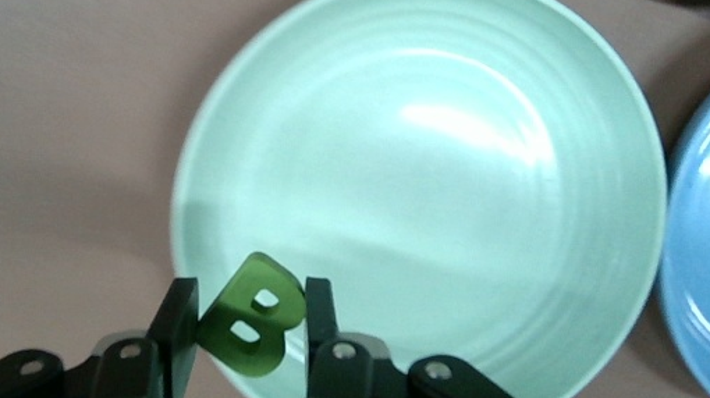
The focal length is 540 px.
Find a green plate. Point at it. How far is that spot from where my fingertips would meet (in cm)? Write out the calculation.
Where the fingertips would meet: at (250, 325), depth ~ 16.4 cm
Green plate: at (426, 139), depth ~ 23.0 cm
Forward = object depth - fingertip depth = 23.0 - 16.4 = 6.6 cm
Right of the fingertips ~ 7.1 cm
Down from the fingertips ~ -5.4 cm
Total distance = sqrt(forward**2 + right**2 + down**2) = sqrt(6.6**2 + 7.1**2 + (-5.4)**2) = 11.1 cm
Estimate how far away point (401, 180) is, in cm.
23.2
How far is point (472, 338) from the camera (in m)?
0.242
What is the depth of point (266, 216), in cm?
22.7
